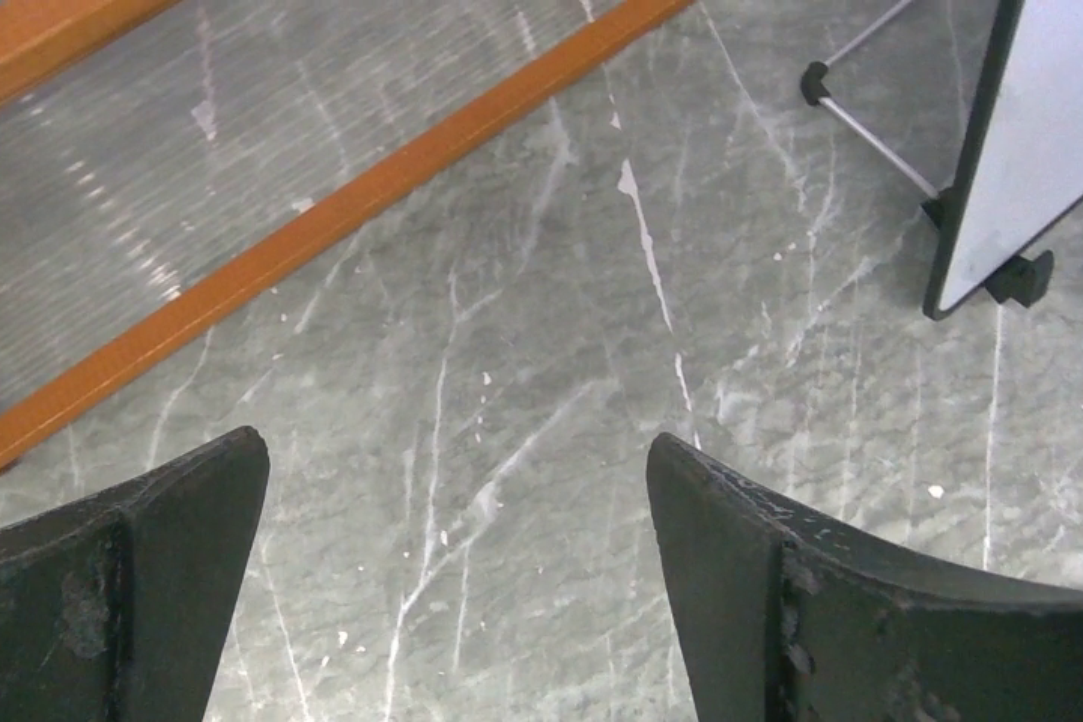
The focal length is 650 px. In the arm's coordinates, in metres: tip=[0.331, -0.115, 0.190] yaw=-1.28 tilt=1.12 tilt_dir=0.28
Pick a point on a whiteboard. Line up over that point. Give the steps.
Whiteboard: pixel (1043, 134)
Going straight down, the gripper lands at: (457, 483)
Error right in the picture ≈ 0.239 m
Error up in the picture ≈ 0.138 m
Picture right, in the arm's axes = (cos(yaw), sin(yaw)) = (cos(-1.28), sin(-1.28)) = (0.287, -0.958)
Picture up, in the arm's axes = (-sin(yaw), cos(yaw)) = (0.958, 0.287)
Move = error right * picture right + error up * picture up = 0.239 * (0.287, -0.958) + 0.138 * (0.958, 0.287) = (0.201, -0.189) m
New position = tip + move = (0.331, -0.115) + (0.201, -0.189) = (0.532, -0.304) m
Distance to move = sqrt(0.201^2 + (-0.189)^2) = 0.276 m
Lined up before the move (within 0.02 m)? 0.276 >= 0.02, so no
